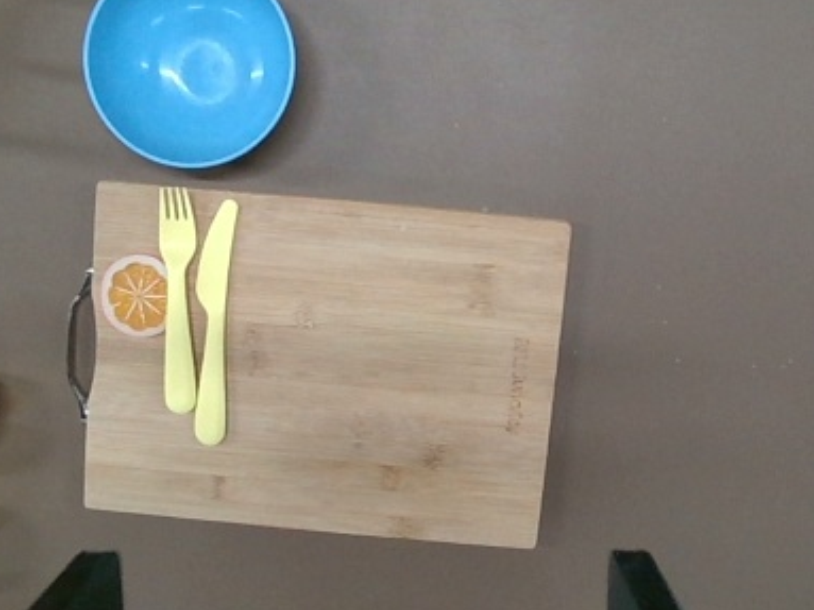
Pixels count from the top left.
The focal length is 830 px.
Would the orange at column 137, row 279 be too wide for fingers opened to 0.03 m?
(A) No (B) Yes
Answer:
B
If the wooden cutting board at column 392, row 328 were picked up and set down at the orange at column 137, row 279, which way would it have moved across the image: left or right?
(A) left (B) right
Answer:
A
